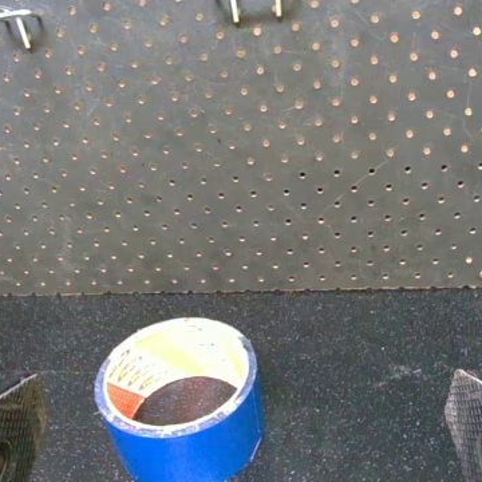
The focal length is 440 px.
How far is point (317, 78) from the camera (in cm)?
29.8
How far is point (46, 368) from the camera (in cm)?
32.9
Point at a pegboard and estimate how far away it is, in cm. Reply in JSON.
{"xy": [360, 145], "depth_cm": 31.4}
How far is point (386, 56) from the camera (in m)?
0.287
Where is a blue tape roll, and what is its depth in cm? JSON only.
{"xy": [202, 449], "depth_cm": 21.9}
